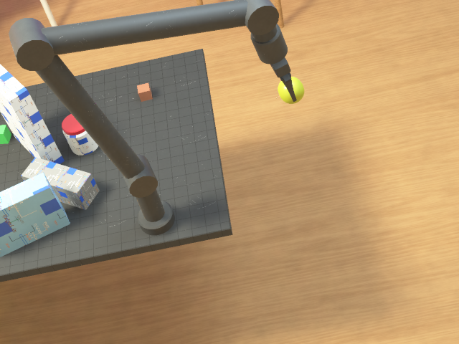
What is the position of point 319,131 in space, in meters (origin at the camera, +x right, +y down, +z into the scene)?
(0.356, -0.160, 2.917)

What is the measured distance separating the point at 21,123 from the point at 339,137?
135.4 centimetres

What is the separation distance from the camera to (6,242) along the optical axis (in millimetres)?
1901

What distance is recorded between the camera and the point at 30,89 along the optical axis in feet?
7.685

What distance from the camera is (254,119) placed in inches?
118.92

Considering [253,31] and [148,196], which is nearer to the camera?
[253,31]

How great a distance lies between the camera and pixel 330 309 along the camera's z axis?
2.409m

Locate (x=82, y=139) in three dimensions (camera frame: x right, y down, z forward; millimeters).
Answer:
(-411, -91, 2059)

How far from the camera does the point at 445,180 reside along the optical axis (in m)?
2.663

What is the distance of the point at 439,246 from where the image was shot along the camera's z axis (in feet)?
8.172

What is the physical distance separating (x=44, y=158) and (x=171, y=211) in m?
0.430

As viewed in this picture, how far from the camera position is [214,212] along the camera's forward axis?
190.2 cm

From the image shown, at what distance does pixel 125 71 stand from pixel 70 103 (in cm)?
82.5

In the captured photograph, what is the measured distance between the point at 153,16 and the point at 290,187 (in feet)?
4.619

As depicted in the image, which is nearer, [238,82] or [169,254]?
[169,254]

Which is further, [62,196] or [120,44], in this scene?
[62,196]

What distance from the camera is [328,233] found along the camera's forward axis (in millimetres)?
2603
